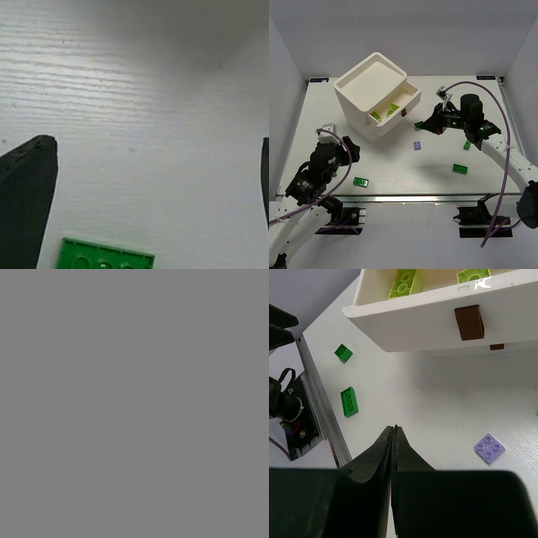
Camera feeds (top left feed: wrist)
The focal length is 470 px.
i need the depth for point (116, 151)
341 millimetres
Range to point (59, 186)?
331 millimetres
Tell me if point (237, 211) is nearer to the camera than 200 millimetres.
no
Point (107, 263) from point (237, 211), distance?
105 millimetres
